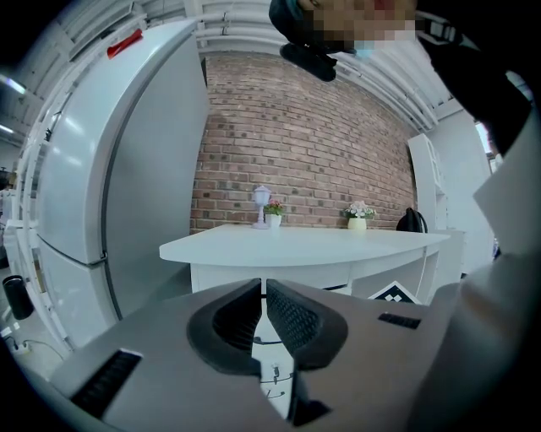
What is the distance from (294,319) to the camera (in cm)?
6.8

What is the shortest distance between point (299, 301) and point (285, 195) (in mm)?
761

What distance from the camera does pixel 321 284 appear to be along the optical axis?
0.228m

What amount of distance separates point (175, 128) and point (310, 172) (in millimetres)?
791

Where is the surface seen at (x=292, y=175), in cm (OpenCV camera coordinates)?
(14.7, -27.6, 80.9)

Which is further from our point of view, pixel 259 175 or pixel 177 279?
pixel 259 175

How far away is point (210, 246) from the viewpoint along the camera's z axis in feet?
0.619

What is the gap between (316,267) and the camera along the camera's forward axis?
223mm

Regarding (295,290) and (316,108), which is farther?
(316,108)

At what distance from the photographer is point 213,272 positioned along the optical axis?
0.625ft

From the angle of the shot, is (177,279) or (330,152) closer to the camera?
(177,279)

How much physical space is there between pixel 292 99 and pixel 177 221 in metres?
1.179

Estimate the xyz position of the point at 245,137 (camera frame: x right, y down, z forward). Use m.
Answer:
(-0.156, -0.521, 0.757)

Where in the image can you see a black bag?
(412, 221)

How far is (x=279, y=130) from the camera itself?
0.796 metres

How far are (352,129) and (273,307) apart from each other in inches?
56.44

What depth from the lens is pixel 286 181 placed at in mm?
802

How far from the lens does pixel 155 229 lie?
343 mm

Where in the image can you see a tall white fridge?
[101, 169]
